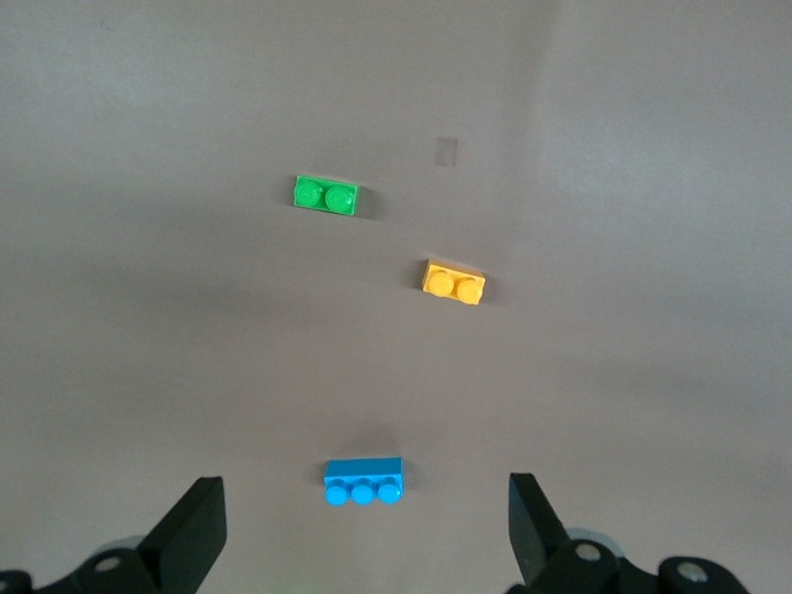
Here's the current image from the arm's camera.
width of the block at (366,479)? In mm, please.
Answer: It measures about 56 mm.
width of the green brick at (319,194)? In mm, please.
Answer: It measures about 33 mm.
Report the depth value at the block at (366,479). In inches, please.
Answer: 22.9 in, roughly.
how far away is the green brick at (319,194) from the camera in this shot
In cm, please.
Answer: It's roughly 48.7 cm from the lens.
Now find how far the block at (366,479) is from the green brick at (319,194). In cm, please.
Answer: Close to 34.0 cm.
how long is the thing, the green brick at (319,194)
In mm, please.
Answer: around 62 mm
